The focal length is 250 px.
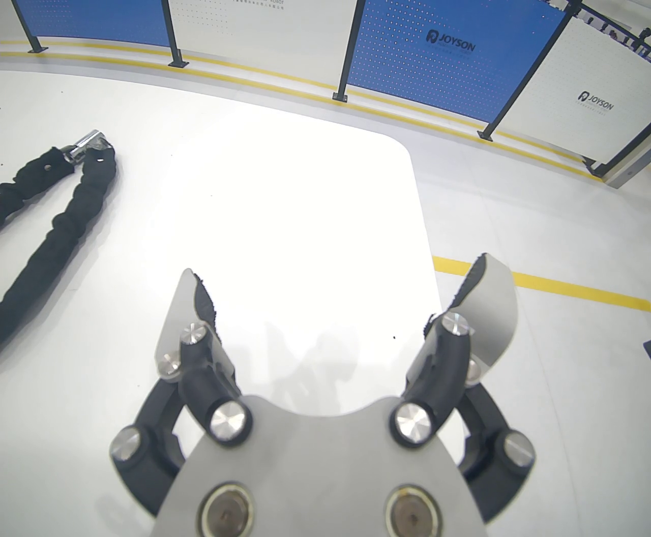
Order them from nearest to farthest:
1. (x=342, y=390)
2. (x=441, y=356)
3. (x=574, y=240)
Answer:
(x=441, y=356) < (x=342, y=390) < (x=574, y=240)

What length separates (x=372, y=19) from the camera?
1.702 meters

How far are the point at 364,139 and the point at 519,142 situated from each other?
8.849ft

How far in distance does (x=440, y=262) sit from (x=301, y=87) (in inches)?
74.77

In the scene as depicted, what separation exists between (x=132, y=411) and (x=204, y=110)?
40.4 cm

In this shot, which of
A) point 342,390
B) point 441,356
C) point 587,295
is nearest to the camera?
point 441,356

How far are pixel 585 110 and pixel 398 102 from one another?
61.70 inches

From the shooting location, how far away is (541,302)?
1252 millimetres

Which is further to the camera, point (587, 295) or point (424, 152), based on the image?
point (424, 152)

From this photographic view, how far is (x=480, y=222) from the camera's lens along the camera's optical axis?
1.526 m

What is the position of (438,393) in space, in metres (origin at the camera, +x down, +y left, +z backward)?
(0.036, -0.030, -0.064)

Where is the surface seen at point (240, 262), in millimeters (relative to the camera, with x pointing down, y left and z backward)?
(5, 85, -242)

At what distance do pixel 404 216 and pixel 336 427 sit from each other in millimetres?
300

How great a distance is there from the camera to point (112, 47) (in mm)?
2019

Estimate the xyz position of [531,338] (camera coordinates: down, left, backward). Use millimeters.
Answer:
(386, -973, -1115)

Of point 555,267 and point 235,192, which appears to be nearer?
point 235,192

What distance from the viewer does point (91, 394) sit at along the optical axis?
159 mm

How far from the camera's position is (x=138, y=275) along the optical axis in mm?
214

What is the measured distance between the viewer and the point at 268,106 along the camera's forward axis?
73.95 inches

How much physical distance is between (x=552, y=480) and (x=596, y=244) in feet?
5.376

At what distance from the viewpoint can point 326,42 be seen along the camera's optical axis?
1851mm

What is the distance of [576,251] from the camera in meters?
1.526

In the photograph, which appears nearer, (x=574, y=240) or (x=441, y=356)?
(x=441, y=356)
